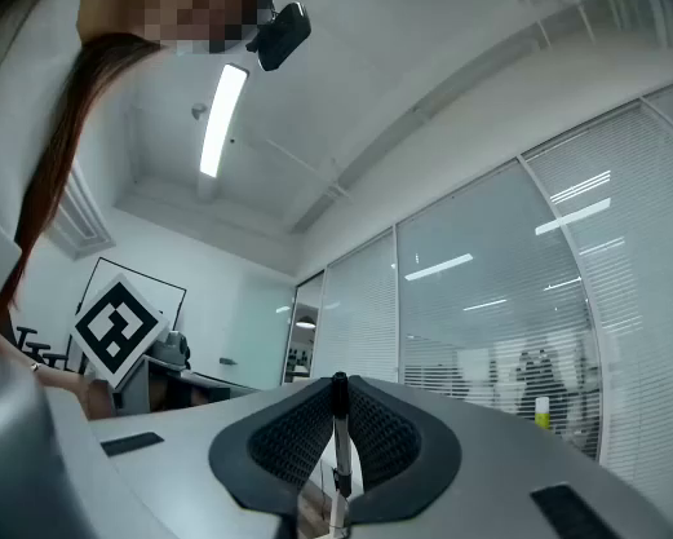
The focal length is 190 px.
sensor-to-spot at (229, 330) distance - 2.2 meters
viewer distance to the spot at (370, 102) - 1.6 meters
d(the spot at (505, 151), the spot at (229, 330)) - 3.2 meters
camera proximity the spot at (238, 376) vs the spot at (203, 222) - The spot at (238, 376)
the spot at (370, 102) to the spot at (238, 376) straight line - 3.4 meters
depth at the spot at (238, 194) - 2.7 meters
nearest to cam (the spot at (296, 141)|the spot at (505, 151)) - The spot at (505, 151)
